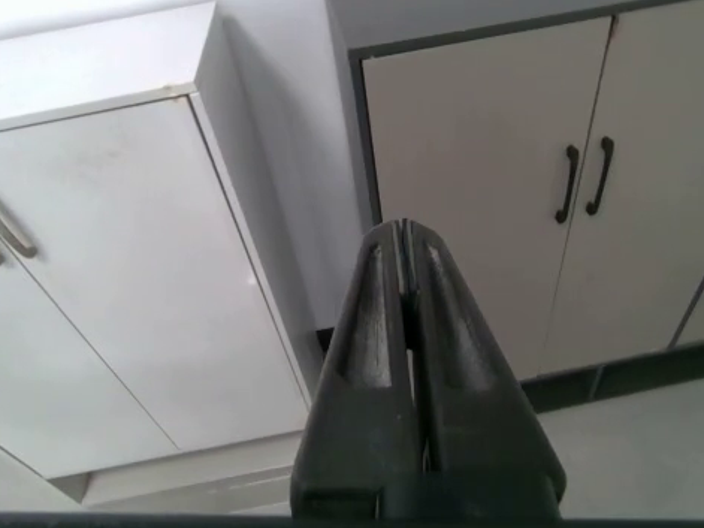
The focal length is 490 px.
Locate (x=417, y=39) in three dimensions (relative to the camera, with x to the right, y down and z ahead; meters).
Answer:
(0.067, -0.230, 0.497)

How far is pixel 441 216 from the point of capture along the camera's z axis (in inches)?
26.63

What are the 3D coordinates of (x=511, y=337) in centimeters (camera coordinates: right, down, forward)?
(30.0, 13.8, 91.2)

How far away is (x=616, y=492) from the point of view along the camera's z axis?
3.097 ft

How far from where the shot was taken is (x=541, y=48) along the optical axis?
0.527 metres

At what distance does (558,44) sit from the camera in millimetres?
527

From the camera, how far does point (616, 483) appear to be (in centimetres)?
95.4

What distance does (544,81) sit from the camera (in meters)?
0.555

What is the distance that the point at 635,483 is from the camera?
95.2cm

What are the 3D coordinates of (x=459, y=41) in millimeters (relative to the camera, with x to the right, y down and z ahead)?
(112, -234, 507)

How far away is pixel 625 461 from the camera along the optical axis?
981mm

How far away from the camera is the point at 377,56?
1.655 ft
